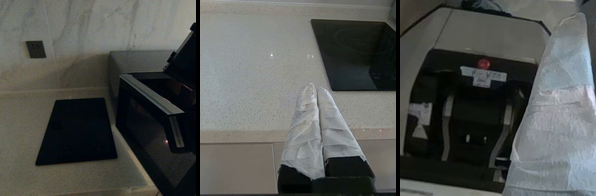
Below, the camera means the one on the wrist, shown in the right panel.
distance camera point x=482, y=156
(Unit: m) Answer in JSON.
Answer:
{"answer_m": 1.061}
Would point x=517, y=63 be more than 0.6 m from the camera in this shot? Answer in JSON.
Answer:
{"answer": true}
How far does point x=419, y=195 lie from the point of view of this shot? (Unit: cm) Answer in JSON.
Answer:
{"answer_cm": 45.0}
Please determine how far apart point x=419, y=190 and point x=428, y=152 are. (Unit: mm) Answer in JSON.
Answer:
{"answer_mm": 615}
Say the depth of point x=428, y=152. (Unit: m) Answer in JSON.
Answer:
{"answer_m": 1.069}
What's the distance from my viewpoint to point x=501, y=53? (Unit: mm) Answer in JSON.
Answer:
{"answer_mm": 977}
